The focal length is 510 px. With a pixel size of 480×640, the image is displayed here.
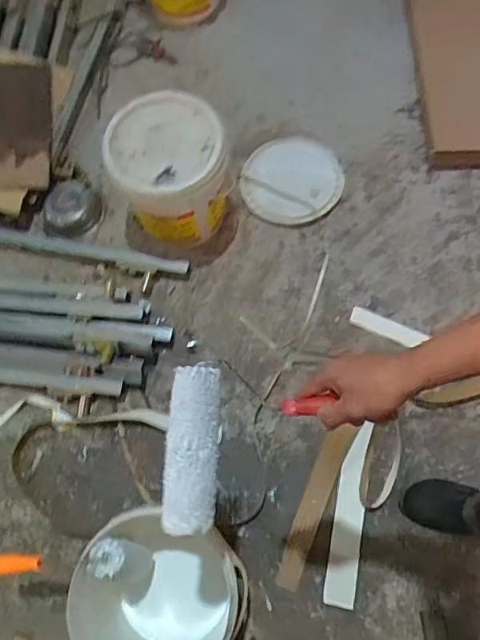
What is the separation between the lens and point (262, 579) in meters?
1.118

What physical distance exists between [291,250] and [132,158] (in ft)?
1.630

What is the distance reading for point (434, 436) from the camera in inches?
48.15

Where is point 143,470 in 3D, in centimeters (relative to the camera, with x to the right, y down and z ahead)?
(-22.6, 35.4, 120.5)

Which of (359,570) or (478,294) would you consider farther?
(478,294)

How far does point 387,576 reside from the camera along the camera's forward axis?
1120 mm

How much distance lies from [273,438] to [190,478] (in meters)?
0.606

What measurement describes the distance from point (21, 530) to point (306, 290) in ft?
2.984

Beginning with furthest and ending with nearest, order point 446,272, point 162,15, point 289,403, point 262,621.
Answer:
point 162,15
point 446,272
point 262,621
point 289,403

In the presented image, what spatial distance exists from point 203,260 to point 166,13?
0.951 metres

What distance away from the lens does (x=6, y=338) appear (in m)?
1.243

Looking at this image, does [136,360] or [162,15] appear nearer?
[136,360]

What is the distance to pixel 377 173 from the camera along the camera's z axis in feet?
4.824

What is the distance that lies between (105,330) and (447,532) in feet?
3.017

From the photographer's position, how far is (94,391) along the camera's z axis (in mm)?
1251

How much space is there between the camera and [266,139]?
1.493m

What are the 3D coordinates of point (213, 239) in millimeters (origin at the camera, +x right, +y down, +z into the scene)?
(-73, -220, 1408)

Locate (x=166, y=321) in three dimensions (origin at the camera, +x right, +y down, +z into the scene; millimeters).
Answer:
(-191, 3, 1342)

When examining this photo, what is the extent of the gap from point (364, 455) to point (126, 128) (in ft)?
3.145

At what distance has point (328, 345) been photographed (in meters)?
1.302

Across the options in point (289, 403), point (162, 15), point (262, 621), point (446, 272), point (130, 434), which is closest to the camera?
point (289, 403)

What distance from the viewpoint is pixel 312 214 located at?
4.689 ft
